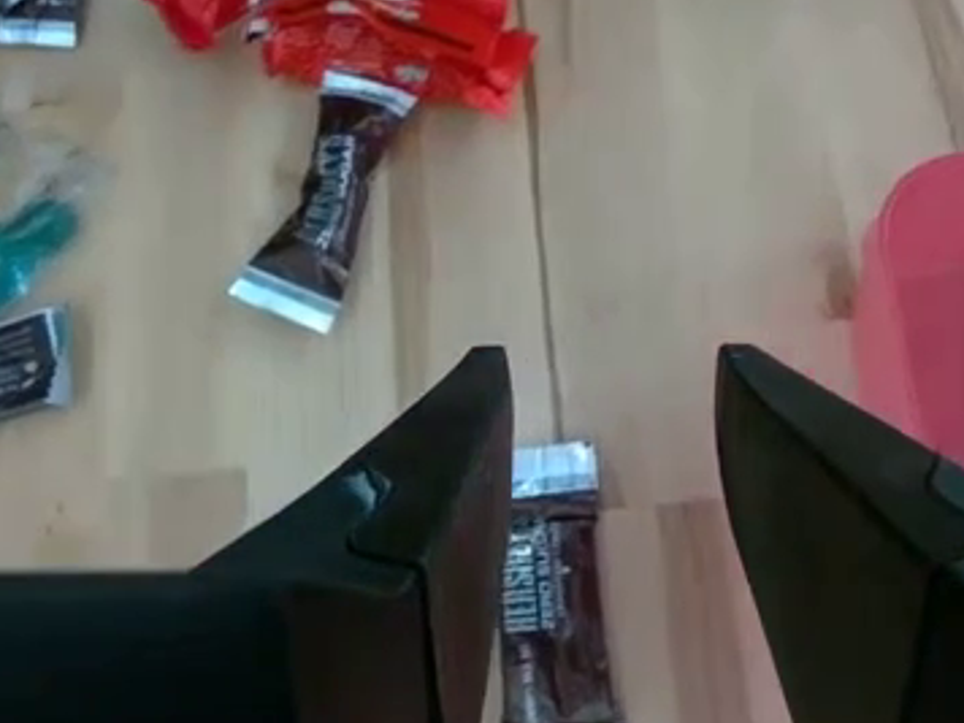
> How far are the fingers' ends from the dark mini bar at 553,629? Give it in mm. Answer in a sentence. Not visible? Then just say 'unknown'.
The straight-line distance between the gripper tips and the dark mini bar at 553,629 is 137 millimetres.
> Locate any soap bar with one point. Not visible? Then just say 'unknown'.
unknown
